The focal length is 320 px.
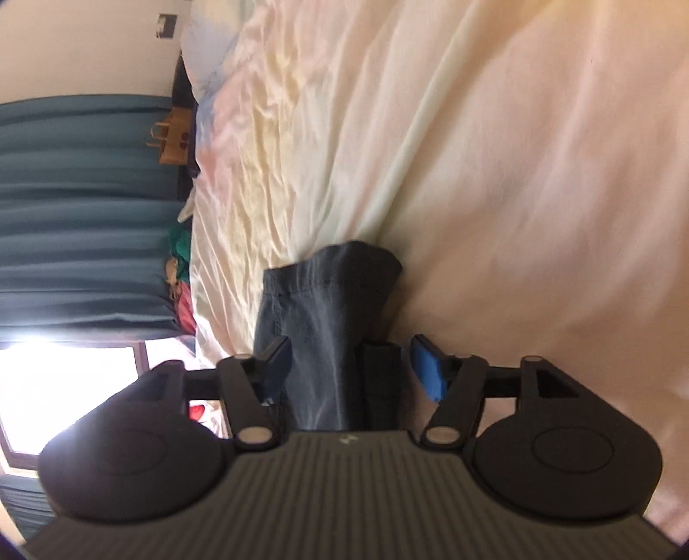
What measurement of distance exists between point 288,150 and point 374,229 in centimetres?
17.5

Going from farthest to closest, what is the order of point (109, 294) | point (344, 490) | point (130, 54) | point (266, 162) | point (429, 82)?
point (109, 294)
point (130, 54)
point (266, 162)
point (429, 82)
point (344, 490)

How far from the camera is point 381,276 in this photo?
15.7 cm

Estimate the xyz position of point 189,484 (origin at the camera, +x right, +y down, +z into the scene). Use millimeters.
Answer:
(-27, 36, 40)

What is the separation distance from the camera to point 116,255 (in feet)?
4.770

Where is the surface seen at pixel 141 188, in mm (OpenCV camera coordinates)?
(-1210, -461, 1520)

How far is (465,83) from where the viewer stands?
0.129m

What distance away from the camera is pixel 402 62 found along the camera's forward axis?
0.163m

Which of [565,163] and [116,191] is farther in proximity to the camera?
[116,191]

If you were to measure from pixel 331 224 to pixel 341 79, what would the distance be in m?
0.118

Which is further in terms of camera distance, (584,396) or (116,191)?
(116,191)

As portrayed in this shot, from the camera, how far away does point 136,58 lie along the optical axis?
3.603 feet

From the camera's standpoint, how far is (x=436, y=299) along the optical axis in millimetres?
162

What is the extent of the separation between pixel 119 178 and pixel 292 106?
174.1 cm

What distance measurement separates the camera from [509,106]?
0.114 meters

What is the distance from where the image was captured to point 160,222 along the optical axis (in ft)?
5.209

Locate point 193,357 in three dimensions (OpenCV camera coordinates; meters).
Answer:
(-0.782, 0.445, 1.416)

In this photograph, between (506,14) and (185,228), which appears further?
(185,228)

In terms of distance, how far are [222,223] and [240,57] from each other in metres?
0.323

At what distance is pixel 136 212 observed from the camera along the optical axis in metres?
1.488

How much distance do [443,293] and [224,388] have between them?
0.385ft

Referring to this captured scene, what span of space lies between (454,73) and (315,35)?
0.197m

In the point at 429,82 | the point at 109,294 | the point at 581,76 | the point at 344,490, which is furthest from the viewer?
the point at 109,294
